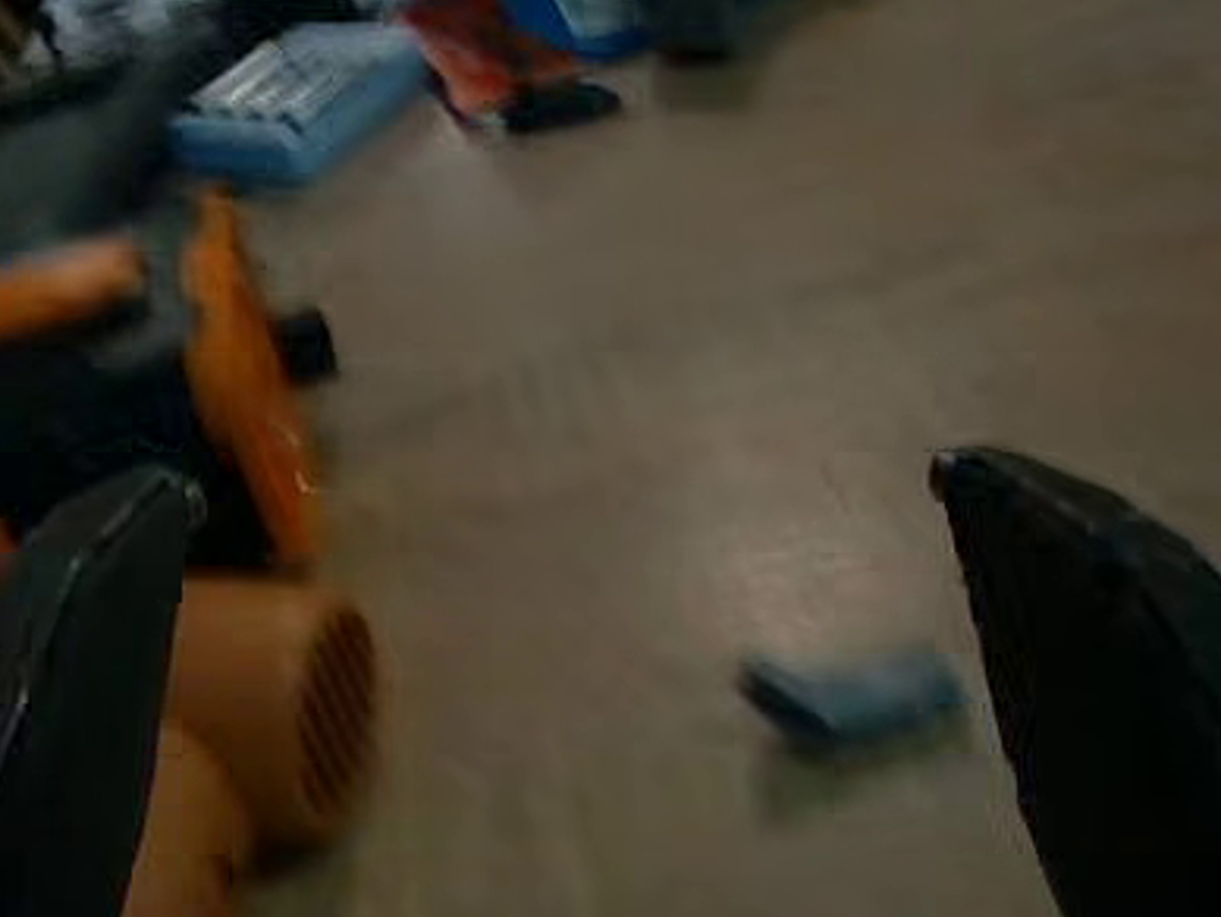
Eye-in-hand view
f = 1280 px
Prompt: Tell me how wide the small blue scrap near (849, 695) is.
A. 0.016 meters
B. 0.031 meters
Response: A.

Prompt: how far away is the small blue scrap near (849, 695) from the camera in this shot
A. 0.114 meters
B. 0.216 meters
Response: B.

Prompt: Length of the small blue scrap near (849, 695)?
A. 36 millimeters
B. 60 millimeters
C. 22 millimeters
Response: A.

